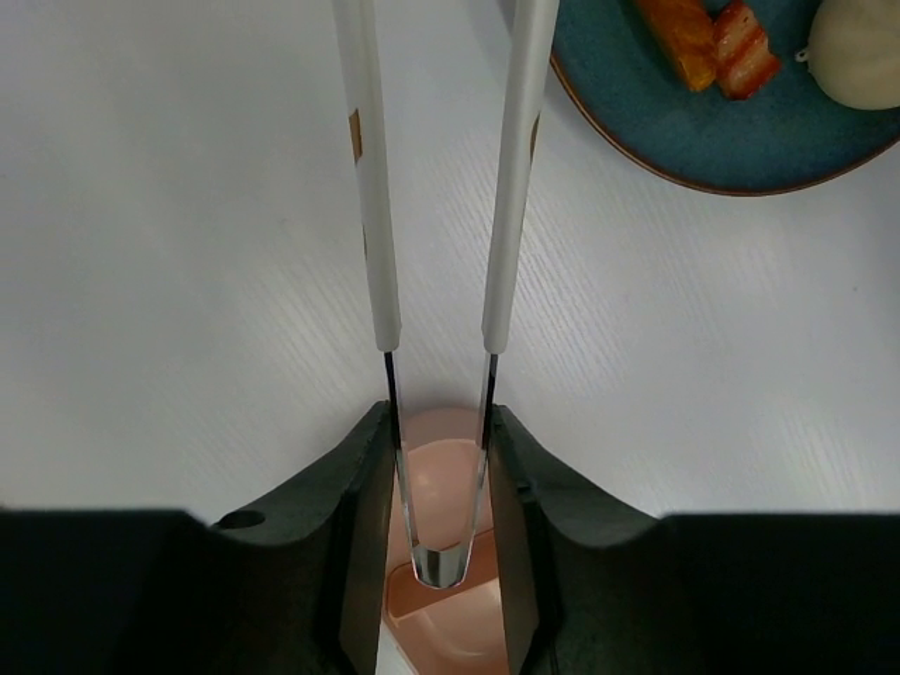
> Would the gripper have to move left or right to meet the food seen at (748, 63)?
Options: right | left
right
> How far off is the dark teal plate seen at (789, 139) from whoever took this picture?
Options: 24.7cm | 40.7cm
24.7cm
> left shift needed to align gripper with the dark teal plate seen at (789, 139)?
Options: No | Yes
No
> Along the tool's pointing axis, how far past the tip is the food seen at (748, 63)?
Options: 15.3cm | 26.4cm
15.3cm
